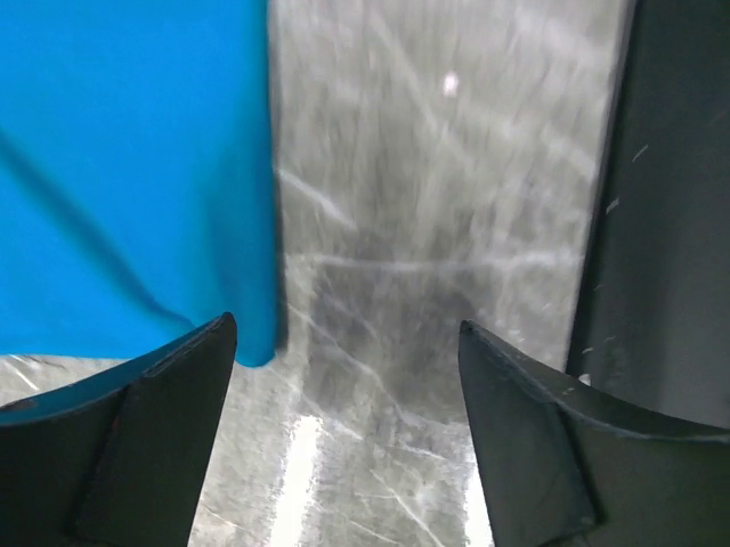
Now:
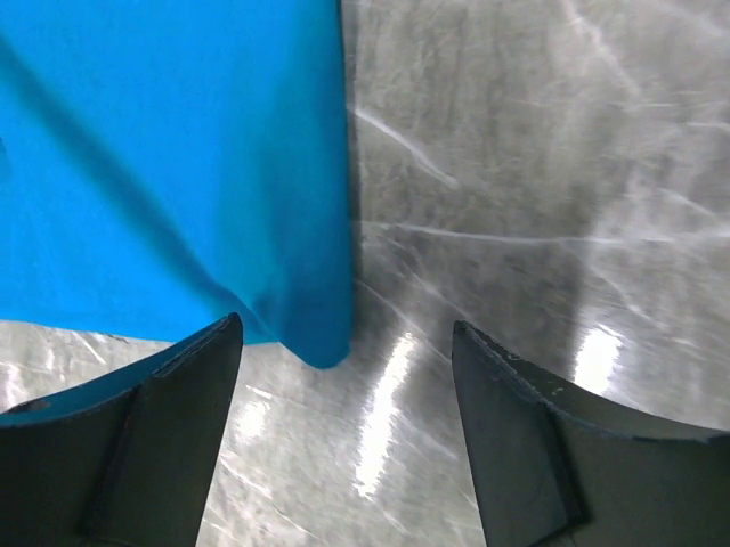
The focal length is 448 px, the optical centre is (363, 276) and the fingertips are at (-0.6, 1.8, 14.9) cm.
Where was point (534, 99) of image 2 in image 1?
[407, 168]
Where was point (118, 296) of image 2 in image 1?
[68, 321]
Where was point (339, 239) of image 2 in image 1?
[268, 268]
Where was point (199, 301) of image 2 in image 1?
[146, 321]
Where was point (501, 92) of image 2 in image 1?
[384, 162]
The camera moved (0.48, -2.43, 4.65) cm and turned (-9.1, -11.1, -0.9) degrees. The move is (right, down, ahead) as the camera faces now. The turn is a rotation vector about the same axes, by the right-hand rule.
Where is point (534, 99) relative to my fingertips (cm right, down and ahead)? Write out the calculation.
Match in image 1: (407, 168)
Lens distortion: small
Corrected for the turn = (407, 168) rotated by (9.1, 11.1, 0.9) degrees = (505, 84)
Disparity in x = 505 - 534 = -29 px
Pixels from centre = 505 - 363 = 142 px
Depth = (focal length * move right - pixels from centre * move ahead) / disparity = (448 * 0.48 - 142 * 4.65) / (-29) = (215.04 - 660.3) / (-29) = -445.26 / (-29) = 15.4 cm
Right of the camera = (x - centre x) * depth / focal length = (534 - 363) * 15.4 / 448 = 5.9 cm
Down from the camera = (y - centre y) * depth / focal length = (99 - 276) * 15.4 / 448 = -6.1 cm
Offset = (right, down, depth) - fingertips = (5.9, -6.1, 15.4) - (-0.6, 1.8, 14.9) = (6.5, -7.9, 0.5) cm
Would the fingertips close on that exact spot? no
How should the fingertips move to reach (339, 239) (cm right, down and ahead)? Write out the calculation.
Match in image 1: (268, 268)
Lens distortion: small
Corrected for the turn = (268, 268) rotated by (9.1, 11.1, 0.9) degrees = (356, 196)
Disparity in y = 196 - 239 = -43 px
Pixels from centre = 196 - 276 = -80 px
Depth = (focal length * move down - pixels from centre * move ahead) / disparity = (448 * (-2.43) - (-80) * 4.65) / (-43) = (-1088.64 - (-372)) / (-43) = -716.64 / (-43) = 16.7 cm
Right of the camera = (x - centre x) * depth / focal length = (339 - 363) * 16.7 / 448 = -0.9 cm
Down from the camera = (y - centre y) * depth / focal length = (239 - 276) * 16.7 / 448 = -1.4 cm
Offset = (right, down, depth) - fingertips = (-0.9, -1.4, 16.7) - (-0.6, 1.8, 14.9) = (-0.3, -3.2, 1.8) cm
Would the fingertips close on that exact spot? no
